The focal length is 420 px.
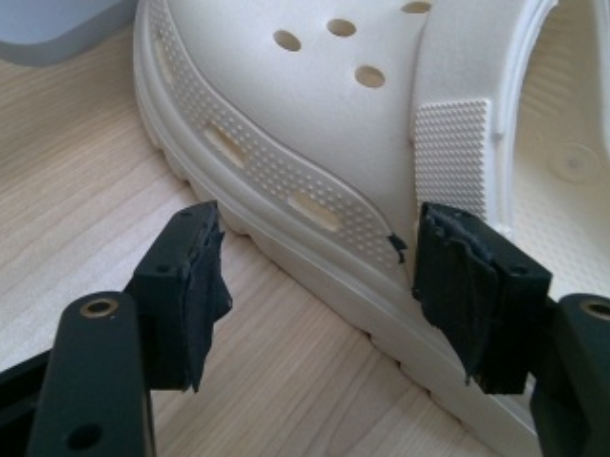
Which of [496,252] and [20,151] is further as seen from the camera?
[20,151]

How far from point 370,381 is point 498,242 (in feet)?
0.308

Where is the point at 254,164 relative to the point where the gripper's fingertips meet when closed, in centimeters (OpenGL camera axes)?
(-1.9, 2.3, -2.2)

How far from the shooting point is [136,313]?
0.216 feet

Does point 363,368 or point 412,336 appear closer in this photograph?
point 412,336

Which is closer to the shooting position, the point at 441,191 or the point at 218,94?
the point at 441,191

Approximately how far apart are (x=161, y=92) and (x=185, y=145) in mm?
21

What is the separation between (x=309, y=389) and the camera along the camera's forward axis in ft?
0.488

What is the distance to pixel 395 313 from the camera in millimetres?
137

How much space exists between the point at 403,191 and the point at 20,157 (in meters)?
0.139

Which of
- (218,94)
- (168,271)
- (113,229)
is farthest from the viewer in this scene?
(113,229)

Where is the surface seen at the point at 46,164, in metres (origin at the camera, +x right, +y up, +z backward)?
(-0.098, 0.024, -0.150)

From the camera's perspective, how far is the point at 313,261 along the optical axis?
0.144 meters

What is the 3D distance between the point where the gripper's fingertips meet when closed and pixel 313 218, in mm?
24

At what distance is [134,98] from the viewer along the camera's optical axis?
0.557 feet

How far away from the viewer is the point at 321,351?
0.508 ft

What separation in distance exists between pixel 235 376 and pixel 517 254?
0.102 m

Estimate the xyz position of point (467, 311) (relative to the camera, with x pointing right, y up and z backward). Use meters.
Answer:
(0.031, -0.016, -0.082)

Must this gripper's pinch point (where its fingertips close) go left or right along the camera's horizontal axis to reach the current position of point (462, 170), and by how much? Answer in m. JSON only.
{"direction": "right", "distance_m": 0.032}

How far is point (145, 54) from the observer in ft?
0.475

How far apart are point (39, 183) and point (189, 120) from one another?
0.063 m

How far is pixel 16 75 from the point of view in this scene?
0.520 feet

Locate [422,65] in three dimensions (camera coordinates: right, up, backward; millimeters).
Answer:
(32, 44, -115)

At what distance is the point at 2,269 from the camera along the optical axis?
133 mm

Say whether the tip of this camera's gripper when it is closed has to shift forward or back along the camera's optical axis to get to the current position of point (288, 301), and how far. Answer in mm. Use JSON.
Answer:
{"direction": "forward", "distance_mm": 46}

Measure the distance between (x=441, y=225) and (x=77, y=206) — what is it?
0.417 ft

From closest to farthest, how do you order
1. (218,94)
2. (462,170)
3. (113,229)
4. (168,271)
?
1. (168,271)
2. (462,170)
3. (218,94)
4. (113,229)
